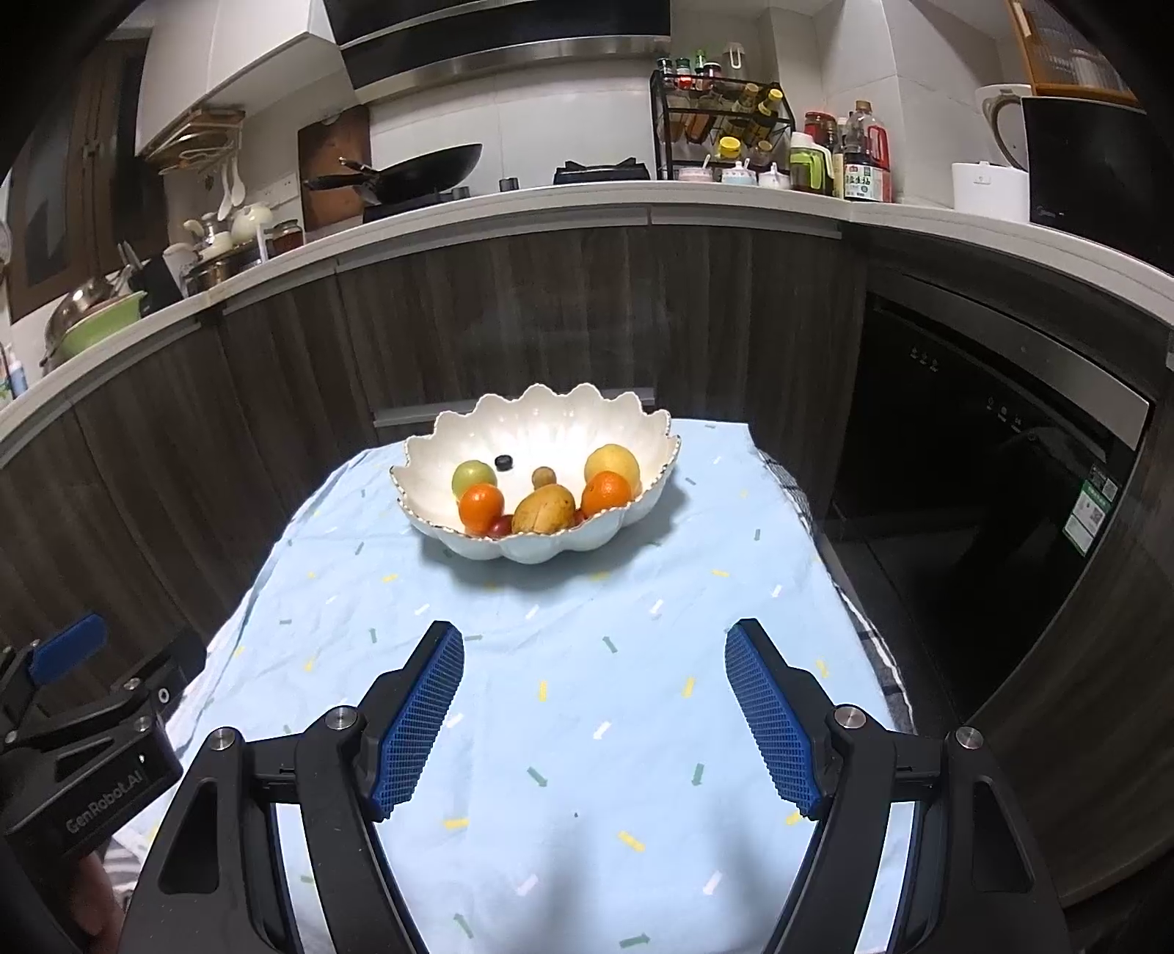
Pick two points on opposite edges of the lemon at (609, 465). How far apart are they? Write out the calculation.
Actual size ≈ 5.2 cm
Opposite edges: (587, 458), (640, 476)
Apparent size = √((640 - 587)² + (476 - 458)²) = 56 px
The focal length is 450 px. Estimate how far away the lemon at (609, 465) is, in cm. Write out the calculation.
Distance from the camera = focal length × actual size / apparent size = 450 × 5.2 / 56 = 41.8 cm
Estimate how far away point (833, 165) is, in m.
0.711
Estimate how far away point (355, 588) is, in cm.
37.1
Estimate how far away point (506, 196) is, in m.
0.599
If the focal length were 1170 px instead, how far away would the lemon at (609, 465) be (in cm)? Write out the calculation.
Distance from the camera = focal length × actual size / apparent size = 1170 × 5.2 / 56 = 108.6 cm
